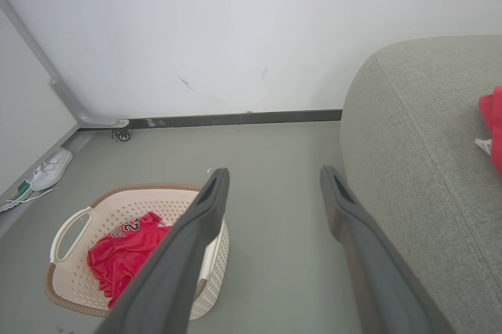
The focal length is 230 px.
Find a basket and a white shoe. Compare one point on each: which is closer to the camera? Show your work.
Basket: pixel (70, 285), depth ≈ 38.1 cm
White shoe: pixel (48, 173), depth ≈ 71.8 cm
Comparison: 38.1 < 71.8
Closer: basket
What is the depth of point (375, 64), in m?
0.371
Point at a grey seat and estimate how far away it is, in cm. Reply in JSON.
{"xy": [473, 233], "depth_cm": 16.5}
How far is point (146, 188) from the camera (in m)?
0.470
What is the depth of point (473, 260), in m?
0.158
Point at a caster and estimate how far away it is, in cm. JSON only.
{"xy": [118, 132], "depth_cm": 81.8}
